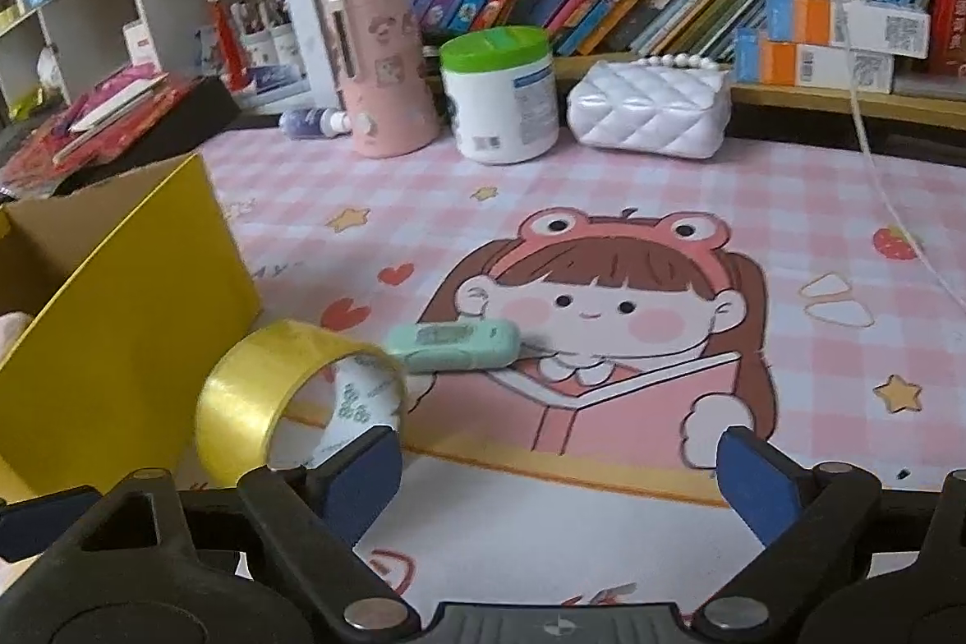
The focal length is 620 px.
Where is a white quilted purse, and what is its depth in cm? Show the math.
Position in the image: (649, 106)
Edges: (568, 97), (731, 110)
Apparent span = √((731 − 568)² + (110 − 97)²) = 164 px
Physical span ≈ 13.0 cm
Distance = focal length × physical span / apparent span = 620 × 13.0 / 164 = 49.1 cm
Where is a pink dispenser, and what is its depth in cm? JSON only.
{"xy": [380, 69], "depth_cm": 50.5}
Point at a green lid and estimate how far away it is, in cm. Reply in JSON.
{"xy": [496, 51], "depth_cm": 45.5}
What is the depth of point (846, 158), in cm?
46.4
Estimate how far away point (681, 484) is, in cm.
24.9
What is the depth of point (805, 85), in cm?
49.2
